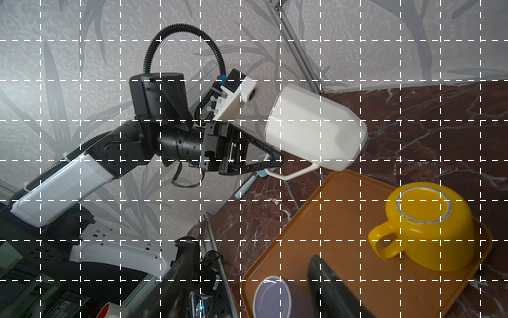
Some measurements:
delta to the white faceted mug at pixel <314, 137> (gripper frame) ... 8 cm to the right, then 2 cm up, then 14 cm forward.
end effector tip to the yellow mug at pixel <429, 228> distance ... 25 cm.
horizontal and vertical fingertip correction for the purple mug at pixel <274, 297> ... 5 cm to the right, then 23 cm down.
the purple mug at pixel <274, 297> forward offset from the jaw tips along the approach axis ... 10 cm.
